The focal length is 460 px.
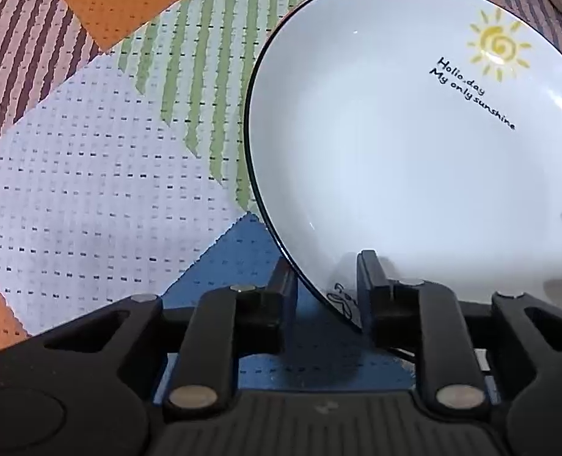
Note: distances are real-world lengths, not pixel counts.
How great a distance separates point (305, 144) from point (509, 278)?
0.105 m

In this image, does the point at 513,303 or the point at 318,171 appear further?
the point at 318,171

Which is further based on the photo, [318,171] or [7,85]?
[7,85]

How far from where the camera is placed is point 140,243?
0.676 feet

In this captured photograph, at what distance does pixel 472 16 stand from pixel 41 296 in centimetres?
25.9

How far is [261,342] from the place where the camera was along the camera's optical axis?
10.4 cm

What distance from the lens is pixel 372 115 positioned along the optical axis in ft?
0.639

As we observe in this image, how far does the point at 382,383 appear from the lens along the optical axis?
0.663 feet

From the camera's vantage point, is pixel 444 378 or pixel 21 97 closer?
pixel 444 378

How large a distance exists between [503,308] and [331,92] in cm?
13.5

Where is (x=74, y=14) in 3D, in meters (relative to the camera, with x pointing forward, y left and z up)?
(0.228, 0.126, 0.120)

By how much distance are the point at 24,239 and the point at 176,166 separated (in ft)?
0.280

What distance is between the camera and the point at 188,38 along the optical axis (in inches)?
9.25

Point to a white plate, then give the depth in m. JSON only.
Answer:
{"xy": [427, 161], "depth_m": 0.196}

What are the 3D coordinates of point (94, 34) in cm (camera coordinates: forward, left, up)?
(22.7, 10.9, 10.6)

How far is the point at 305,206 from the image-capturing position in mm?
174

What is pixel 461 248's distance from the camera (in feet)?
0.610

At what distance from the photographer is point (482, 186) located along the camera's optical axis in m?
0.195
